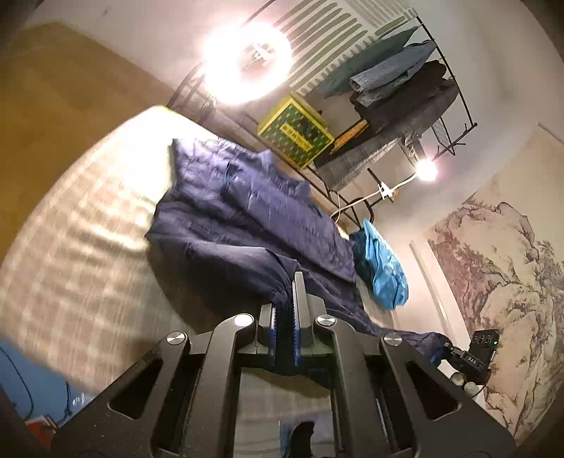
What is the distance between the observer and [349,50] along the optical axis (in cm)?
78.9

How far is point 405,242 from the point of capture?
156.0cm

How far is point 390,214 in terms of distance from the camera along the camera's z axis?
182.2 centimetres

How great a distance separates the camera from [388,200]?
1.906 meters

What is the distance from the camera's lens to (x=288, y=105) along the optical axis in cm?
97.3

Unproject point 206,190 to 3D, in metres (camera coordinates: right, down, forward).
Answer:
(-0.143, -0.064, 0.392)

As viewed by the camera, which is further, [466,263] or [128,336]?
[466,263]

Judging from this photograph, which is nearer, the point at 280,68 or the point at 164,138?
the point at 164,138

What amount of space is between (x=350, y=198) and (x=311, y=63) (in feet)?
4.039

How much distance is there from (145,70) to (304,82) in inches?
45.03

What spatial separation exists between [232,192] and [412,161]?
4.004 ft

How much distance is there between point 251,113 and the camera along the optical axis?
1.095 m

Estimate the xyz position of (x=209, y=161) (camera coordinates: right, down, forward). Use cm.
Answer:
(-16.4, -14.3, 45.9)

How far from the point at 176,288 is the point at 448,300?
1.507 m

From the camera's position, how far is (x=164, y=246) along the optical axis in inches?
10.35

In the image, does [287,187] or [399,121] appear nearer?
[287,187]

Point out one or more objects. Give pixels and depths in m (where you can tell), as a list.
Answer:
- beige plaid blanket [81, 247]
- clothes rack [454, 80]
- yellow crate [296, 132]: 1.067 m
- bright ring lamp [247, 63]
- navy quilted puffer jacket [247, 218]: 0.428 m

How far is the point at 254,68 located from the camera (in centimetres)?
54.5
